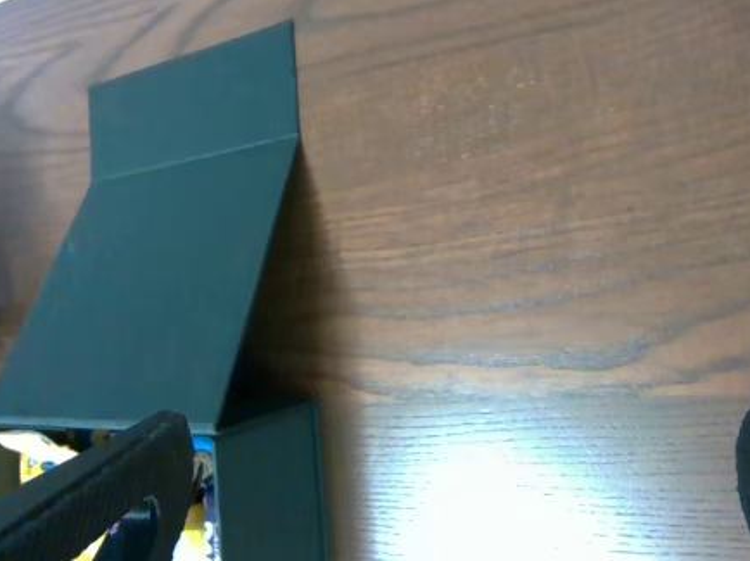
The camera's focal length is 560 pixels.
how far forward along the gripper's pointing direction is the container at <168, 285> relative to the finger tips
A) 14.6 centimetres B) 22.5 centimetres C) 9.5 centimetres D) 34.5 centimetres
Answer:
B)
Left or right: where is the container at <168, 285> relative to the jaws?
A) left B) right
Answer:
A)
